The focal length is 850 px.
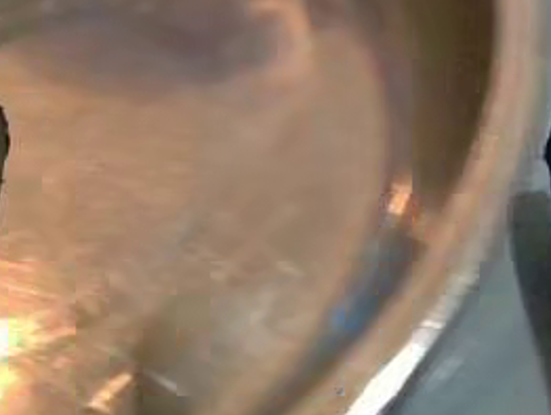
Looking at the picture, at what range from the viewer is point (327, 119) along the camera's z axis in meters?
0.134

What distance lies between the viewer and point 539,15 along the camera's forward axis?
0.099 meters

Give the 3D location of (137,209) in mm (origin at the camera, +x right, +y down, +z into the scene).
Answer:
(-22, 0, 134)

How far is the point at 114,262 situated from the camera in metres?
0.130

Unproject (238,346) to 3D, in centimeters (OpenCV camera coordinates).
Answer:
(-0.5, 1.8, 11.6)

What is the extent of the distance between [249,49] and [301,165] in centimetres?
2.9

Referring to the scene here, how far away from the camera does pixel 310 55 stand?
0.142 m

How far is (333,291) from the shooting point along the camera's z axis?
11.6 centimetres

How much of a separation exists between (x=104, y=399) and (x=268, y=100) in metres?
0.053

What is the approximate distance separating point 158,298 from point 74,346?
1.4 centimetres

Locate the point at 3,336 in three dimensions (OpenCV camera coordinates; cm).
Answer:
(-4.0, 1.9, 12.8)

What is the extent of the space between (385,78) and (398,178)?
0.018m

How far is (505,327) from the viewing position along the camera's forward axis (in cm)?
10.7

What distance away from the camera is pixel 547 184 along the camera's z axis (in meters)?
0.118

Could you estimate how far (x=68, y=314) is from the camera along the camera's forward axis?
12.7 centimetres

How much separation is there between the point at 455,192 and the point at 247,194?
0.048m

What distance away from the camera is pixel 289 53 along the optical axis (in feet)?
0.472
